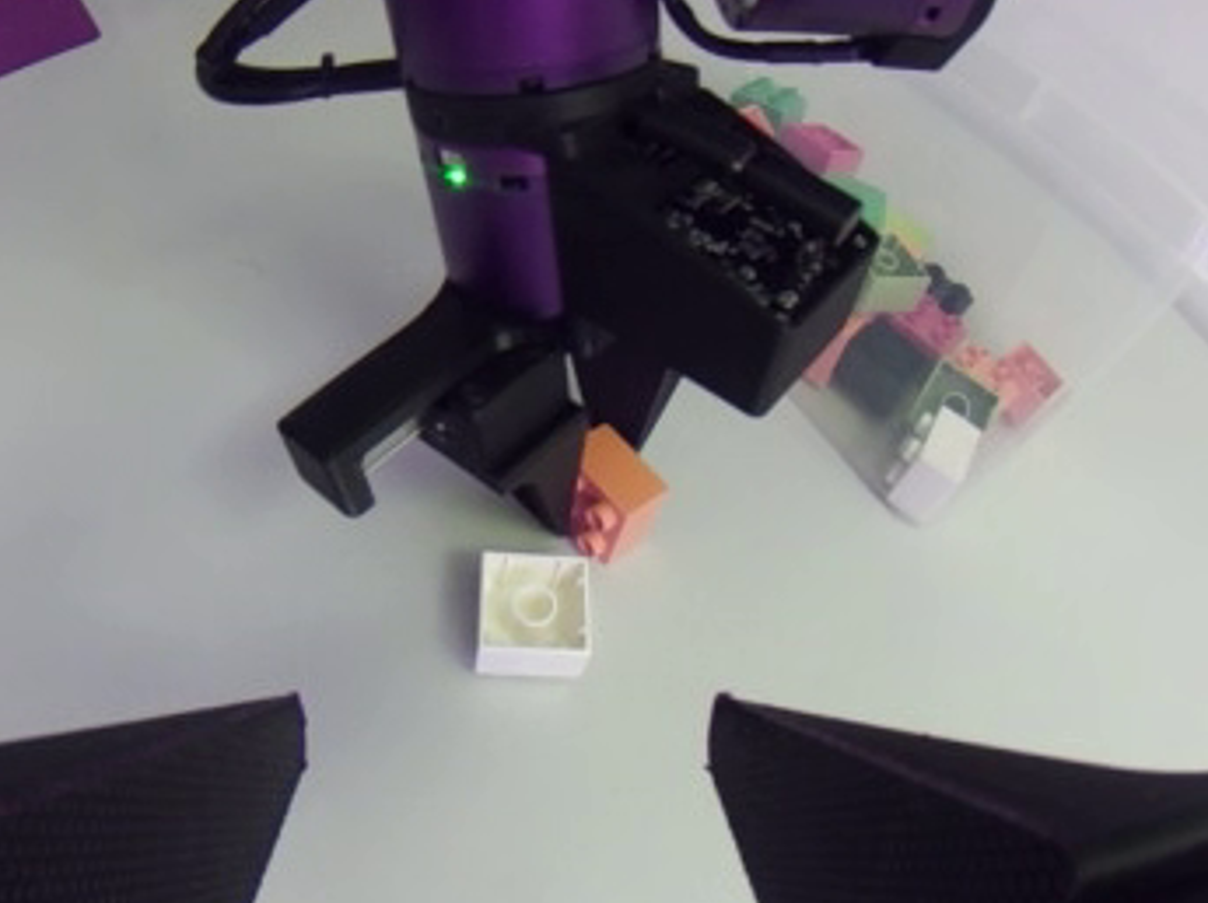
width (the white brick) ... 3 cm
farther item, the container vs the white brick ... the white brick
